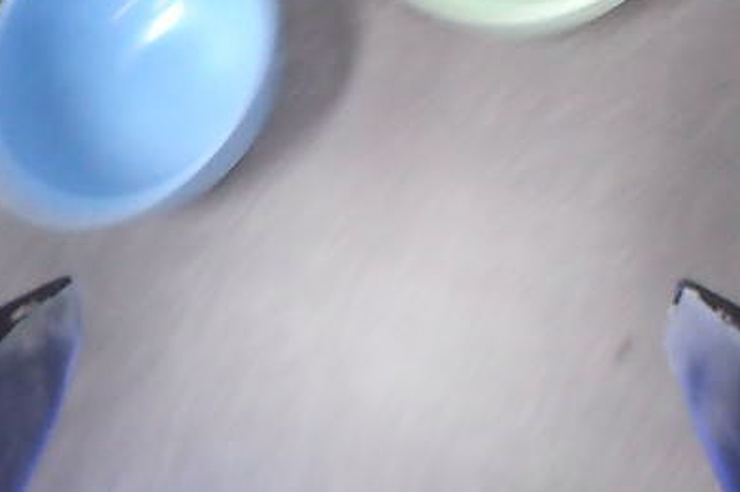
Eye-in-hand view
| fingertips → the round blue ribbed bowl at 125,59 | 12.5 inches. |
